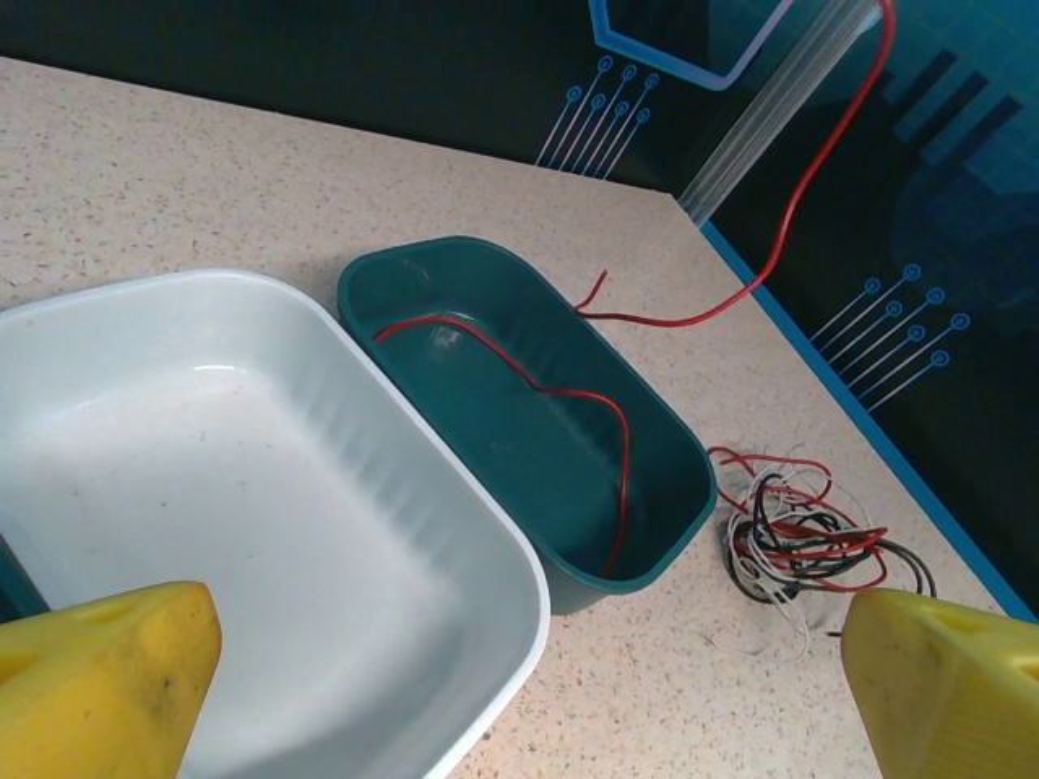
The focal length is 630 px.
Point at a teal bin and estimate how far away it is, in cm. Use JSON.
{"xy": [543, 453], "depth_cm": 42.7}
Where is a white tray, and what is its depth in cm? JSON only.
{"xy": [200, 430], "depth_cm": 32.2}
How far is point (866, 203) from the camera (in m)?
0.726
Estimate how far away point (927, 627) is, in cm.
7.6
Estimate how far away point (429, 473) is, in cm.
31.4
